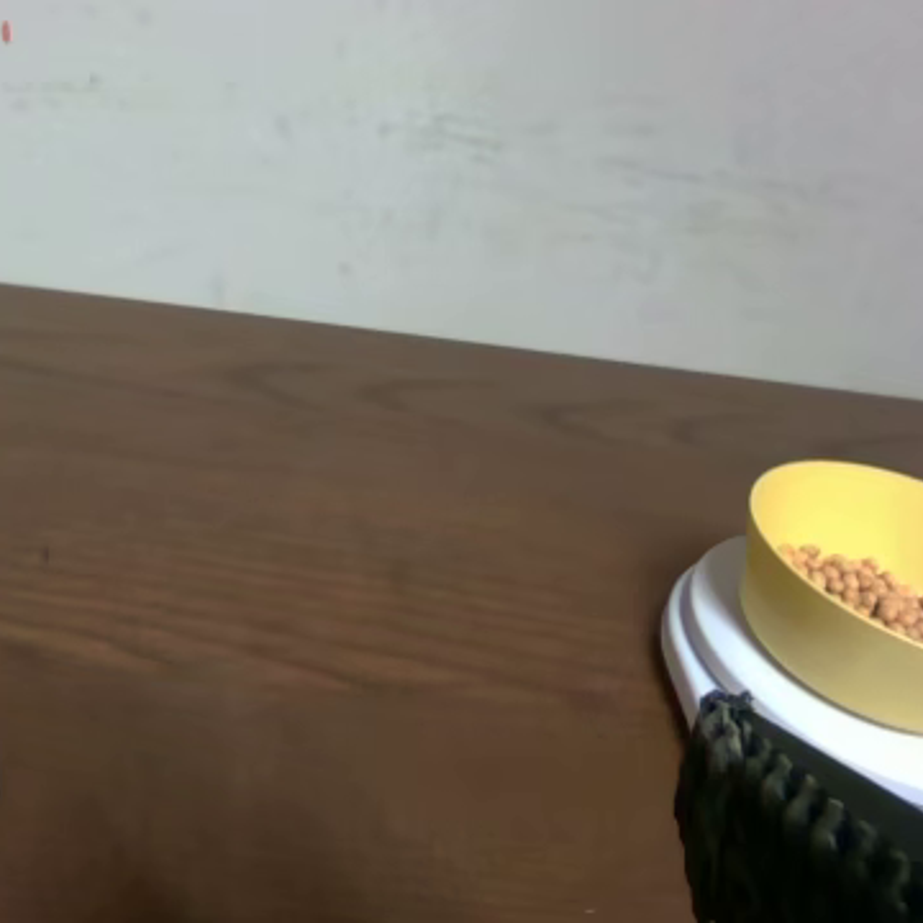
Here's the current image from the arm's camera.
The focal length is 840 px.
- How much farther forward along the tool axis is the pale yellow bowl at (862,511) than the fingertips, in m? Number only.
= 0.237
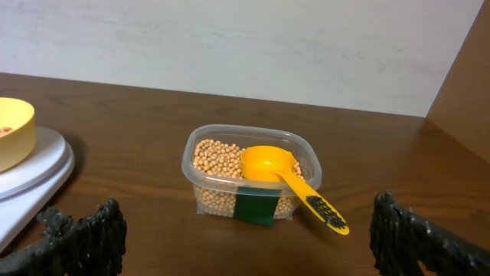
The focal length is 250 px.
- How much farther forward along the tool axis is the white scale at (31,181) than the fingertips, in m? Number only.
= 0.148
